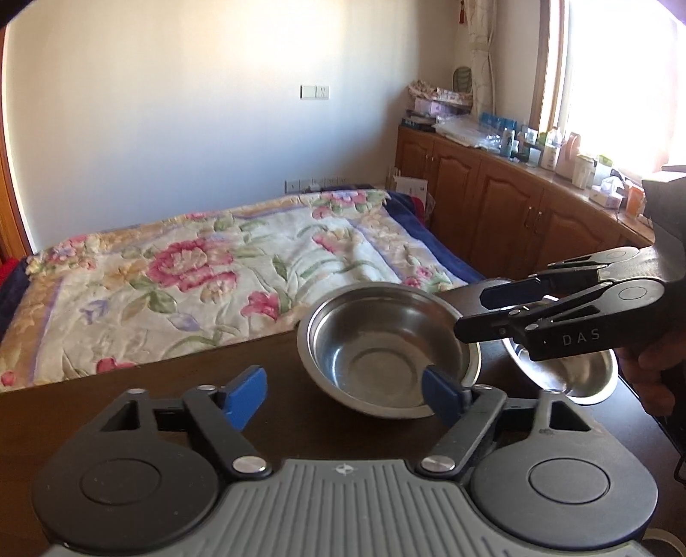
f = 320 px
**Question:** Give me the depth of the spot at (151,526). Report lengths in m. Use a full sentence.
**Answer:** The camera is separated from the spot at (151,526) by 0.036 m.

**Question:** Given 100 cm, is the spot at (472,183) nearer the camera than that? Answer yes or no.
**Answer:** no

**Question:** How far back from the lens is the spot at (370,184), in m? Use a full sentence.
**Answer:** The range from the camera to the spot at (370,184) is 2.043 m.

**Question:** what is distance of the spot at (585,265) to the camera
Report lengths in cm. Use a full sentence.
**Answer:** Looking through the camera, the spot at (585,265) is about 19.3 cm away.

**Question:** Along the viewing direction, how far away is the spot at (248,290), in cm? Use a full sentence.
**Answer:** From the lens, the spot at (248,290) is about 75.0 cm away.

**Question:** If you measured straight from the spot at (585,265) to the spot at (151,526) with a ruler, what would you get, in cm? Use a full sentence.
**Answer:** The segment joining the spot at (585,265) and the spot at (151,526) has a length of 27.4 cm.

